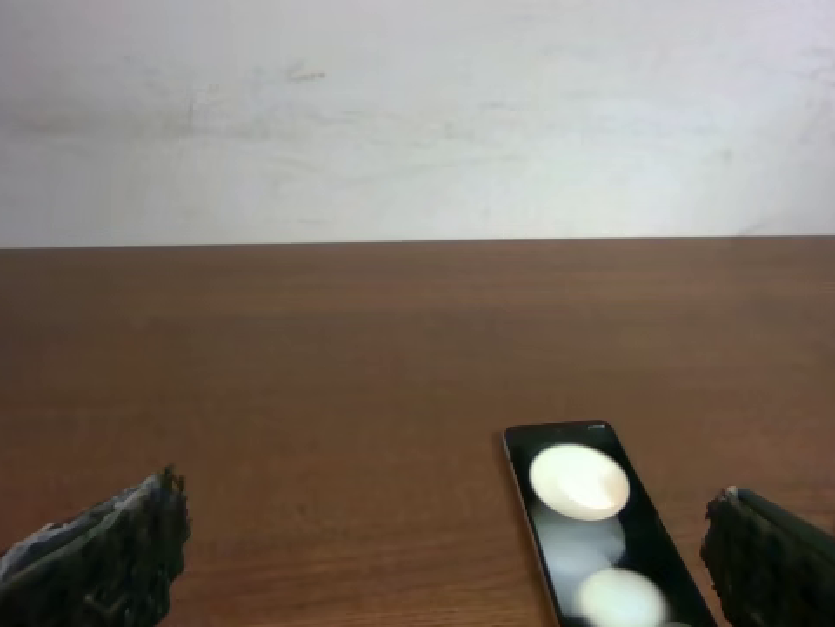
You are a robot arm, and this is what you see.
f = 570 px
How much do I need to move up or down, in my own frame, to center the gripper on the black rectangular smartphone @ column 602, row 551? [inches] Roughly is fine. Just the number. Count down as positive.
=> 6
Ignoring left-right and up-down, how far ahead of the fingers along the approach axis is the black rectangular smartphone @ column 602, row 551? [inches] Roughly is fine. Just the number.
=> 5
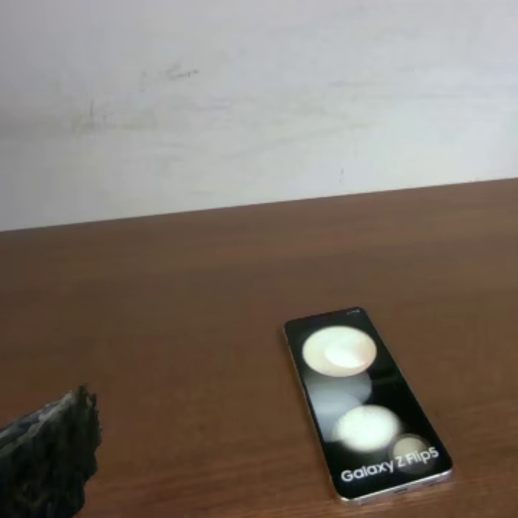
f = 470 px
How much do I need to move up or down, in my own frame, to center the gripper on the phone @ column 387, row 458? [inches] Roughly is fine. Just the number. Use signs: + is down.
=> 6
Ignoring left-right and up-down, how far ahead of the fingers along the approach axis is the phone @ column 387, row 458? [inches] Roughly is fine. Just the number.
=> 5
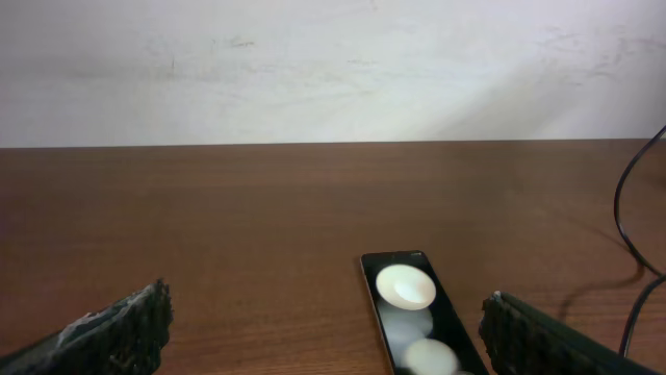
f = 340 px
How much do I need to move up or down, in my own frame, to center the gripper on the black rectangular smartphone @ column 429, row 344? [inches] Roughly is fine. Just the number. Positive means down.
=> 6
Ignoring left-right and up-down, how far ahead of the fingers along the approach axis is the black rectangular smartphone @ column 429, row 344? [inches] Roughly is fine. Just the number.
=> 5
